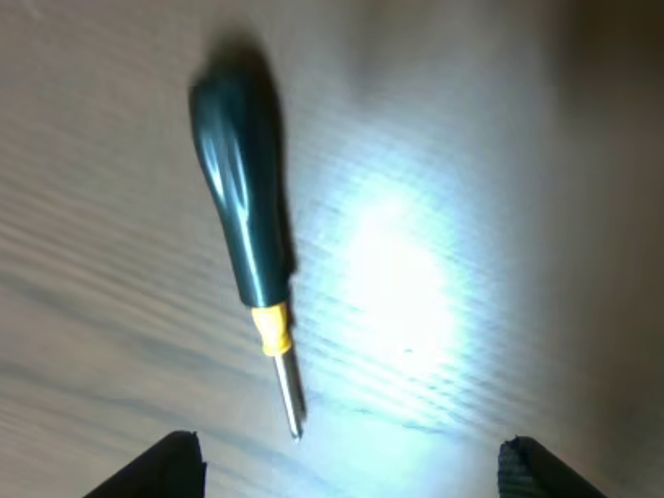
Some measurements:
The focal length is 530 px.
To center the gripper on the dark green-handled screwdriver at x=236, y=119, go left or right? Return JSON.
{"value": "left"}
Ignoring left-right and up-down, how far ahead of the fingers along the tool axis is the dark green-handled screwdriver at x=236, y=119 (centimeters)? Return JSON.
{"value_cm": 7.7}
